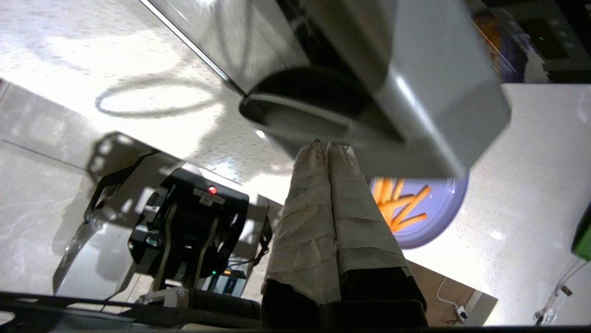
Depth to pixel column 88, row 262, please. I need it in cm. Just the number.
86.2
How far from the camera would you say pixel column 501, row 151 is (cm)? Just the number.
58.6
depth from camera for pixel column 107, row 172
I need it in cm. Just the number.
102.5
